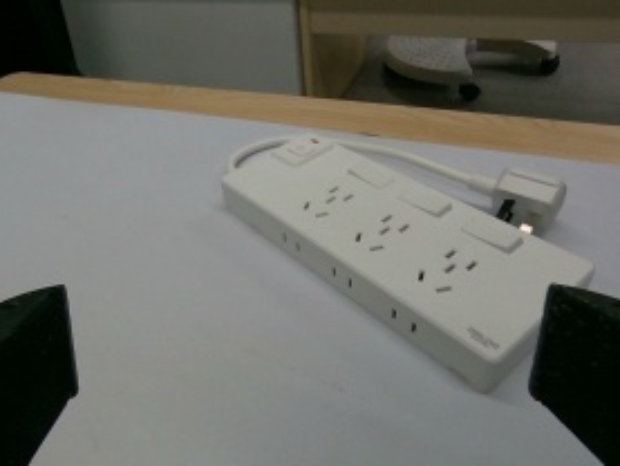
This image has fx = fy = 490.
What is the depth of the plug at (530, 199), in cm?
26.4
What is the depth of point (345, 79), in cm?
183.3
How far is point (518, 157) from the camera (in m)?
0.35
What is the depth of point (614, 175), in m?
0.33
